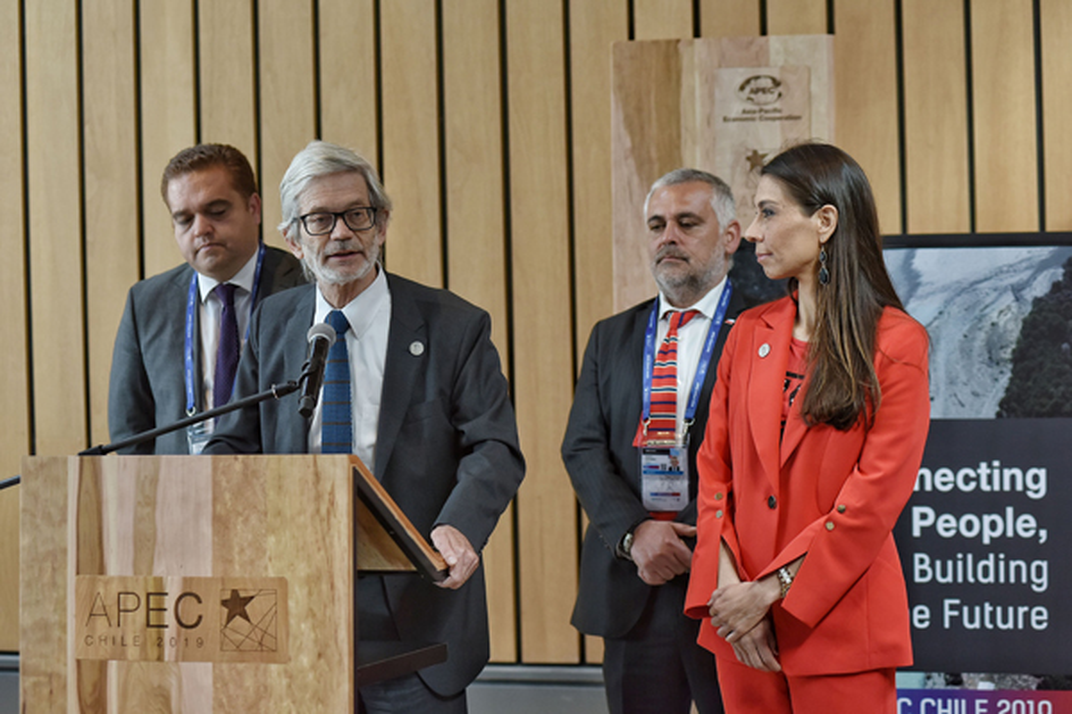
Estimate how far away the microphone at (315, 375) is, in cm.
421.7
